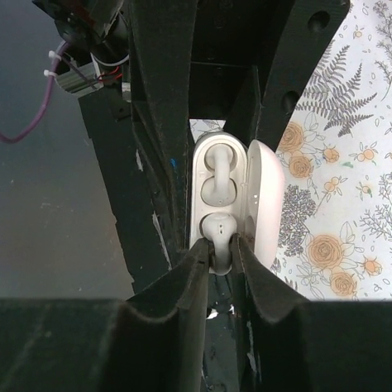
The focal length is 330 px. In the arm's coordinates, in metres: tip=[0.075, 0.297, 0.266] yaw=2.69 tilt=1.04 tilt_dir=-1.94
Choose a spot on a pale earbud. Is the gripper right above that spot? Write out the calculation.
Pale earbud: pixel (218, 231)
Where the gripper would land: (220, 243)
Offset right in the picture ~ 0.000 m
Offset up in the picture ~ 0.004 m
Picture right, in the arm's axes = (cos(yaw), sin(yaw)) = (cos(2.69), sin(2.69)) = (-0.900, 0.436)
Picture up, in the arm's axes = (-sin(yaw), cos(yaw)) = (-0.436, -0.900)
Move = offset right * picture right + offset up * picture up = 0.000 * (-0.900, 0.436) + 0.004 * (-0.436, -0.900) = (-0.002, -0.004) m
Target = tip + move = (0.075, 0.297) + (-0.002, -0.004) = (0.073, 0.293) m
Distance to move = sqrt((-0.002)**2 + (-0.004)**2) = 0.004 m
Lined up (within 0.02 m)? 0.004 < 0.02, so yes
